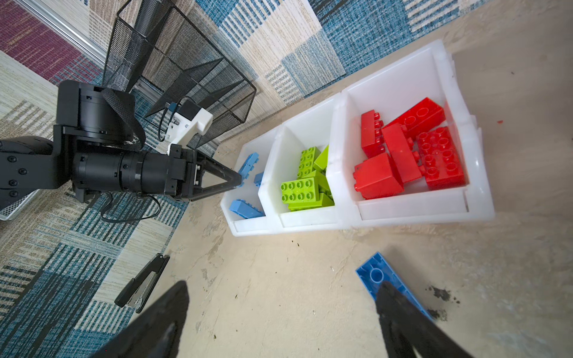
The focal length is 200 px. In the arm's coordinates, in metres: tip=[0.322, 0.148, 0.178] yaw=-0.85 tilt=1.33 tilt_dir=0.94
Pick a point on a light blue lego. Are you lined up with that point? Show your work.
Light blue lego: pixel (247, 166)
Where the gripper would land if lowered vertically: (398, 338)
Gap right in the picture ≈ -0.123 m
Gap up in the picture ≈ 0.220 m
Picture right, in the arm's axes = (cos(yaw), sin(yaw)) = (cos(-0.85), sin(-0.85)) = (0.660, -0.751)
Picture up, in the arm's axes = (-sin(yaw), cos(yaw)) = (0.751, 0.660)
Move = gap right · picture right + gap up · picture up = -0.123 · (0.660, -0.751) + 0.220 · (0.751, 0.660) = (0.084, 0.238) m
Target = tip + move = (0.322, 0.148) + (0.084, 0.238) = (0.406, 0.386) m
Length of the move = √(0.084² + 0.238²) = 0.252 m
Lined up (within 0.02 m)? 0.252 ≥ 0.02, so no
